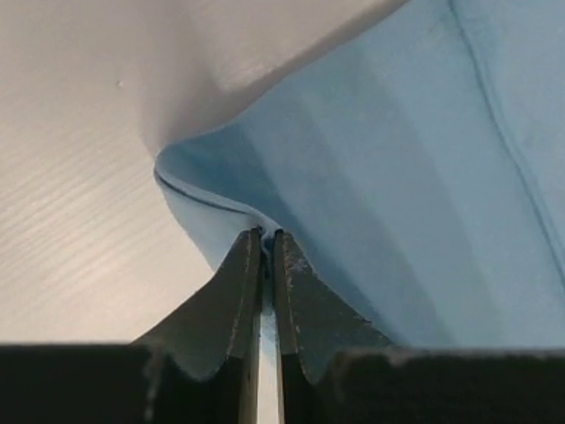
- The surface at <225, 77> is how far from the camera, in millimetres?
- About 196 mm.
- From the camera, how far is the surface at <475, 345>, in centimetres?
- About 28.7 cm.
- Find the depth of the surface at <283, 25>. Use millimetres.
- About 193 mm.
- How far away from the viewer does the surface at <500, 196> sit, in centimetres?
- About 24.8 cm.
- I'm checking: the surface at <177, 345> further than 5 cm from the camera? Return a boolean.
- True
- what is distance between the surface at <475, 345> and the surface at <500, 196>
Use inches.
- About 3.2 in.
